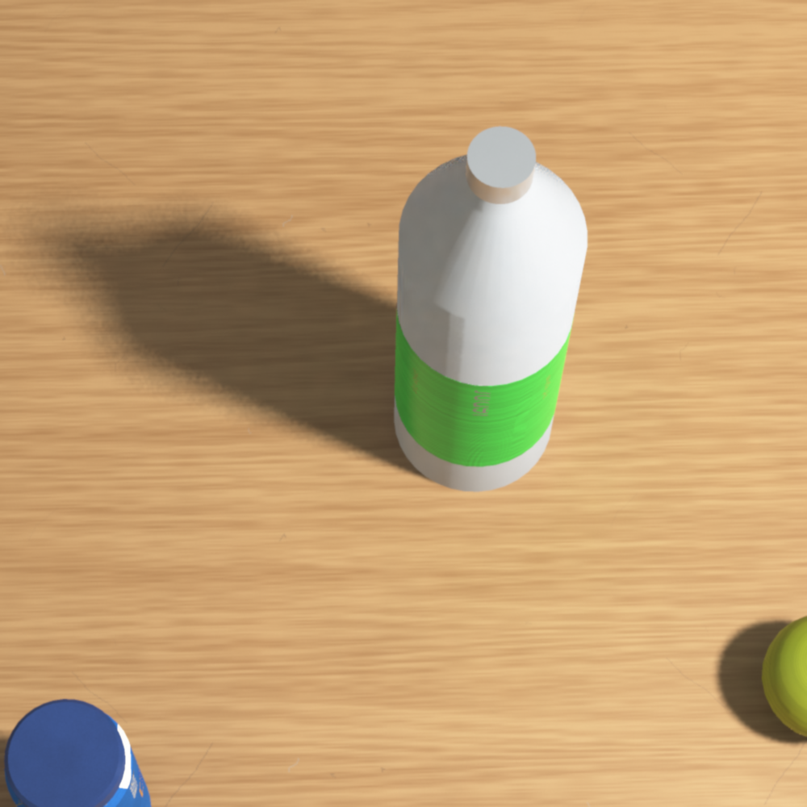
Prompt: In this picture, how far from the camera is the point at [551, 202]?
Response: 1.1 metres.

Prompt: In this picture, how far from the camera is the jar at [72, 759]?
Response: 1.1 metres.

Prompt: In this picture, how far from the camera is the point at [485, 449]?
Response: 1.2 metres.

Prompt: In this picture, how far from the camera is the bottle at [484, 311]?
Response: 1.1 metres.

Prompt: In this picture, how far from the camera is the point at [30, 796]?
Response: 1.1 metres.

Prompt: In this picture, how far from the camera is the point at [280, 278]?
Response: 1.3 metres.

